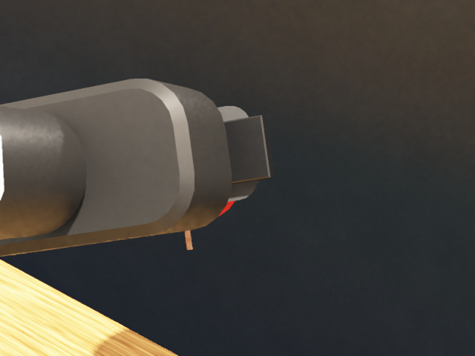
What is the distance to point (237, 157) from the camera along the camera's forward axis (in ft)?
1.170

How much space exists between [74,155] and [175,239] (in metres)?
0.623

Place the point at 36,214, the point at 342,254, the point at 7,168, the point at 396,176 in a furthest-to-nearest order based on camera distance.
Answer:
1. the point at 342,254
2. the point at 396,176
3. the point at 36,214
4. the point at 7,168

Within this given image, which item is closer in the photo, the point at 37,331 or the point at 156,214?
the point at 156,214

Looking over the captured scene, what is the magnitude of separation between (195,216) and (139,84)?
4.7 cm

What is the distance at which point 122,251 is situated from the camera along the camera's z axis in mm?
1002

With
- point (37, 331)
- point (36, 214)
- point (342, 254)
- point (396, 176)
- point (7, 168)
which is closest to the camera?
point (7, 168)

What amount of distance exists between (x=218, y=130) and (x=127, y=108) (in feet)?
0.120

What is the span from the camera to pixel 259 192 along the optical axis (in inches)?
33.23

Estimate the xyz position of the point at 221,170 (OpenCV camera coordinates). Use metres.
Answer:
(-0.005, -0.003, 0.345)

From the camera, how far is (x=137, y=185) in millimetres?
324

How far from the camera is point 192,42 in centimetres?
82.4

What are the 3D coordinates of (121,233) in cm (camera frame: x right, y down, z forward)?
(-3.7, 1.8, 32.8)

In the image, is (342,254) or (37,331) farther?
(342,254)

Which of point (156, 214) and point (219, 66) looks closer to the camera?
point (156, 214)

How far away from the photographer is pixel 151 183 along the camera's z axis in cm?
32.3

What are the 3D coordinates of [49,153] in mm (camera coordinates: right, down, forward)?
(-56, -7, 306)

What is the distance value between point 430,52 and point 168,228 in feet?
1.321

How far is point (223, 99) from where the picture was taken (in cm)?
82.7

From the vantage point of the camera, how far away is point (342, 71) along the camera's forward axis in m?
0.738

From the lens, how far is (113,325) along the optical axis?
62.7cm

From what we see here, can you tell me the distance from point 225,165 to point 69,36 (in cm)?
60.3

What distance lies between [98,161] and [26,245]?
0.039 m
